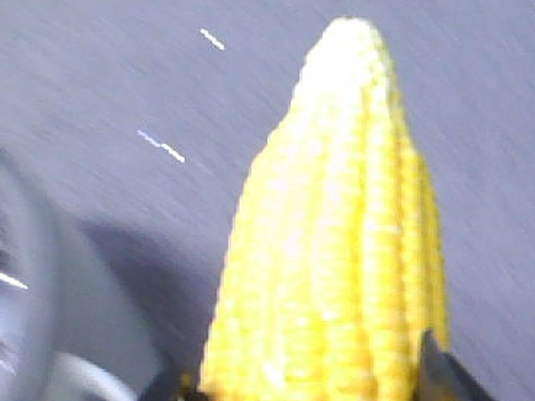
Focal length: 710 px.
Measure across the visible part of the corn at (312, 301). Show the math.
Physical span: about 3.8 cm
Edge pixels: (219, 301), (446, 303)
Span in the image = sqrt((446 - 219)^2 + (303 - 301)^2) = 227 px
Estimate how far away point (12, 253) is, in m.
0.234
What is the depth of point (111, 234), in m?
0.413
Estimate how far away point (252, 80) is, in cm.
47.5
